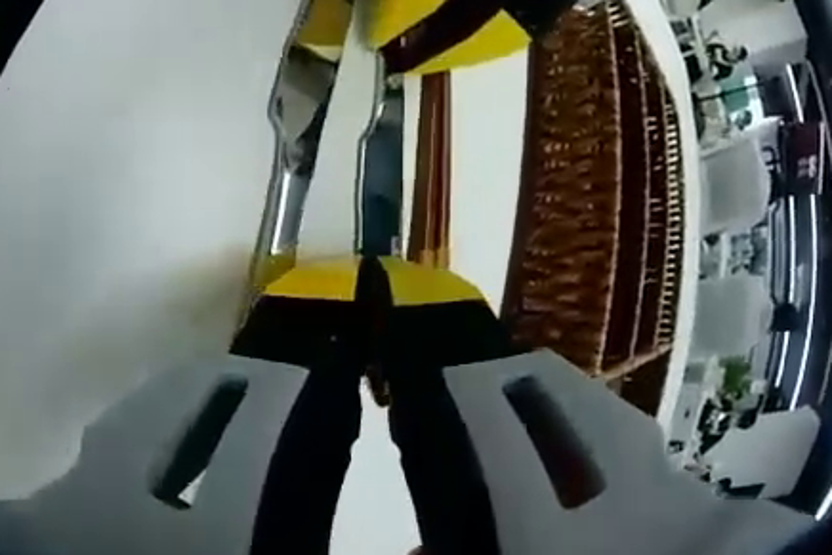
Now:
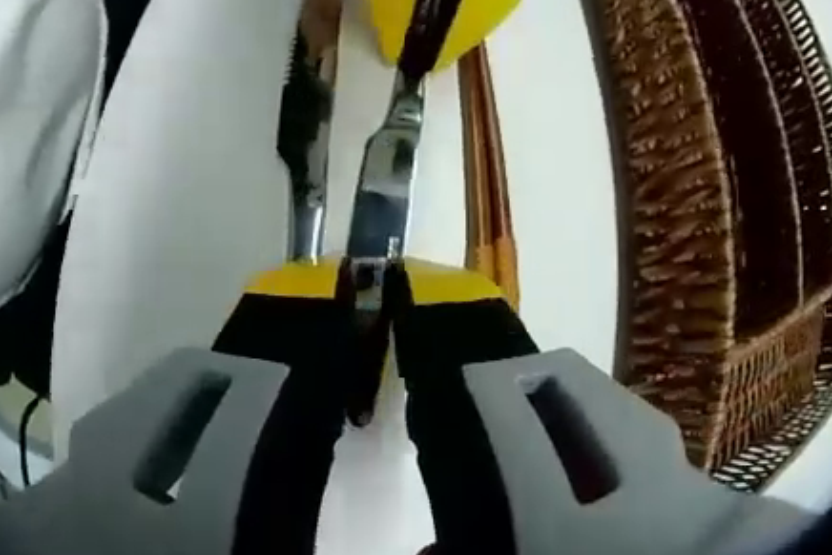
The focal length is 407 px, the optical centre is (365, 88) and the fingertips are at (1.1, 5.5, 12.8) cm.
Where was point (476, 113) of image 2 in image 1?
[434, 123]
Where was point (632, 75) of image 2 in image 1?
[554, 136]
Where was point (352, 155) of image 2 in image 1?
[334, 135]
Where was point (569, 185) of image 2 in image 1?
[487, 211]
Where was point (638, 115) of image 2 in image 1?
[549, 171]
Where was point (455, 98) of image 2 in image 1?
[416, 102]
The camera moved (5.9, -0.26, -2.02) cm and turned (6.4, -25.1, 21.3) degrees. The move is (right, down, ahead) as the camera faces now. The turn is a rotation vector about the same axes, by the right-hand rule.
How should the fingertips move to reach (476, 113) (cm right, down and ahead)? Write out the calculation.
In image 1: (434, 123)
Lens distortion: small
Without the rotation = (434, 123) rotated by (-6.4, 25.1, -21.3) degrees = (666, 109)
Parallax in x = 666 - 476 = 190 px
Pixels from centre = 666 - 365 = 301 px
Depth = (focal length * move right - pixels from centre * move ahead) / parallax = (407 * 5.9 - 301 * (-2.02)) / 190 = (2401.3 - (-608.02)) / 190 = 3009.32 / 190 = 15.8 cm
Right of the camera = (x - centre x) * depth / focal length = (476 - 365) * 15.8 / 407 = 4.3 cm
Down from the camera = (y - centre y) * depth / focal length = (113 - 88) * 15.8 / 407 = 1.0 cm
From the fingertips = (right, down, depth) - fingertips = (4.3, 1.0, 15.8) - (1.1, 5.5, 12.8) = (3.2, -4.5, 3.0) cm
Would the fingertips close on that exact spot? no
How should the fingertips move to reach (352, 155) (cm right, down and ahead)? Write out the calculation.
In image 1: (334, 135)
Lens distortion: small
Without the rotation = (334, 135) rotated by (-6.4, 25.1, -21.3) degrees = (547, 160)
Parallax in x = 547 - 352 = 195 px
Pixels from centre = 547 - 365 = 182 px
Depth = (focal length * move right - pixels from centre * move ahead) / parallax = (407 * 5.9 - 182 * (-2.02)) / 195 = (2401.3 - (-367.64)) / 195 = 2768.94 / 195 = 14.2 cm
Right of the camera = (x - centre x) * depth / focal length = (352 - 365) * 14.2 / 407 = -0.5 cm
Down from the camera = (y - centre y) * depth / focal length = (155 - 88) * 14.2 / 407 = 2.3 cm
From the fingertips = (right, down, depth) - fingertips = (-0.5, 2.3, 14.2) - (1.1, 5.5, 12.8) = (-1.6, -3.2, 1.4) cm
Would the fingertips close on that exact spot? no
